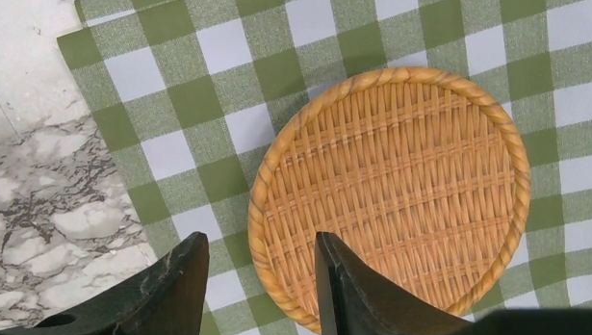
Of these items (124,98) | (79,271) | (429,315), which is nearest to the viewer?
(429,315)

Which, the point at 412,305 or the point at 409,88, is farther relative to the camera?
the point at 409,88

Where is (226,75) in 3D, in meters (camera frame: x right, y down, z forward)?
(-0.039, -0.051, 0.235)

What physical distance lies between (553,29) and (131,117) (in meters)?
0.25

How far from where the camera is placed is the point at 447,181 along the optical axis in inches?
10.40

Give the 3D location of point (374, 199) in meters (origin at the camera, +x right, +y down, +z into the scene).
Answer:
(0.049, 0.020, 0.262)

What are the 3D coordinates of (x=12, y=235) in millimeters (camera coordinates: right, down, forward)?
(-168, 40, 238)

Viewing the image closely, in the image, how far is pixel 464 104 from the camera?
24.5 centimetres

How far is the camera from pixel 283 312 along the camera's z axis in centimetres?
28.1

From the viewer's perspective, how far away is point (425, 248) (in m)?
0.27

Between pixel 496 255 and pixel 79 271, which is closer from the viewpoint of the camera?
pixel 79 271

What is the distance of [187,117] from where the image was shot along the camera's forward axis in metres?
0.24

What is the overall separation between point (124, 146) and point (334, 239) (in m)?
0.15

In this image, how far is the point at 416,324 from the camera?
6.8 centimetres

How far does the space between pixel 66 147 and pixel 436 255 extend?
0.24 m

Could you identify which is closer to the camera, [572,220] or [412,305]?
[412,305]

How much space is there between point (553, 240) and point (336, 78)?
0.644 ft

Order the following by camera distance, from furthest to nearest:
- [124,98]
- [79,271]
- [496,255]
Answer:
[496,255] → [79,271] → [124,98]

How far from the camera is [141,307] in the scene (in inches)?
3.11

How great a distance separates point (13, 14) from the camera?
0.21 metres

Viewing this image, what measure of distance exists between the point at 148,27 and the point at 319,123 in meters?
0.10

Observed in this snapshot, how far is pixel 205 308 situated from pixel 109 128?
12.9 cm

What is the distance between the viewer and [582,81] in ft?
0.85
